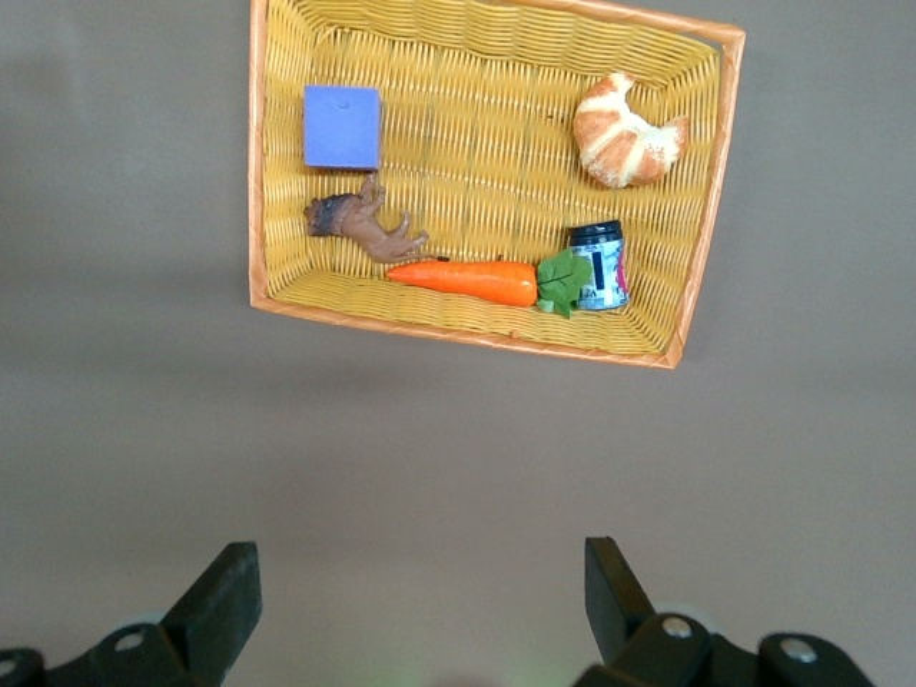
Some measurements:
Question: left or right for the croissant
Answer: right

Question: I'd like to know the vertical offset, gripper frame, from my fingers' line to the croissant. [centimeters] Number only. Count up as positive.
Answer: +19

Question: Forward distance along the approach axis, fingertips to the croissant? [centimeters] Number only.
Answer: 33

